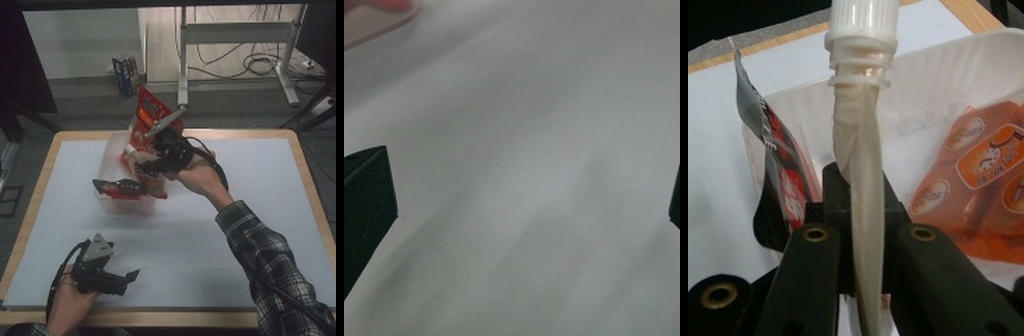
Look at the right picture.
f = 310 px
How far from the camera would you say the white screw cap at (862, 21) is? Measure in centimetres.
about 8.1 cm
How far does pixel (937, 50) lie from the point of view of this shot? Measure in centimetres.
about 24.5 cm
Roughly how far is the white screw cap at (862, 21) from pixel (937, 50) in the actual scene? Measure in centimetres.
about 18.3 cm
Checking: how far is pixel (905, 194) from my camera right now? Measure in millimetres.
about 283 mm
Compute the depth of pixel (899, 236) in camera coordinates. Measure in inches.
about 2.9 in
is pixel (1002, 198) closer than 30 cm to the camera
yes
